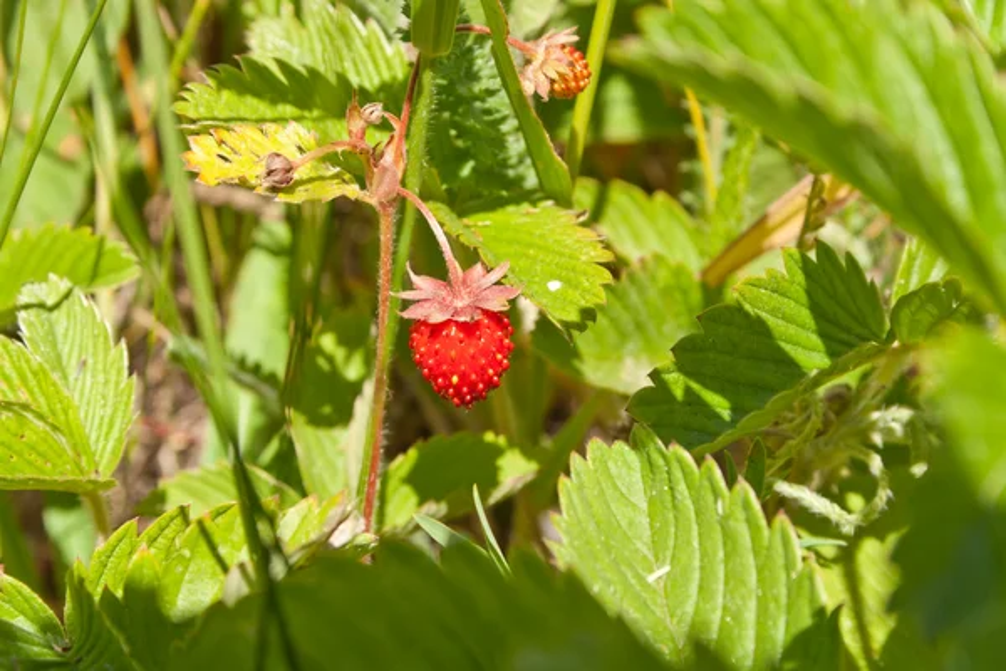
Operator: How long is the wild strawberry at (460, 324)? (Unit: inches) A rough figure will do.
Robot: 1
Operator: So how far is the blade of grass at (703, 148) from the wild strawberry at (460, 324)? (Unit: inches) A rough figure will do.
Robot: 3
